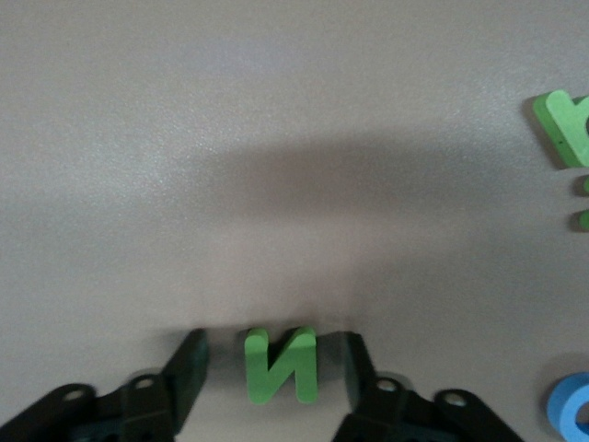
The camera sees the green letter near (566, 124) at a depth of 133 mm.
Seen from the camera, pixel (395, 42) lies at a depth of 135 mm.
Going straight from pixel (363, 158) to pixel (155, 74) covers 86 mm.
Measured from the camera, pixel (119, 138) is 139 mm away.
Pixel (204, 423) and pixel (155, 74) differ in depth, and the closer of them is pixel (155, 74).
Pixel (412, 21) has a depth from the camera of 134 mm.
From the viewpoint of this photo, pixel (363, 158) is 141 mm away.
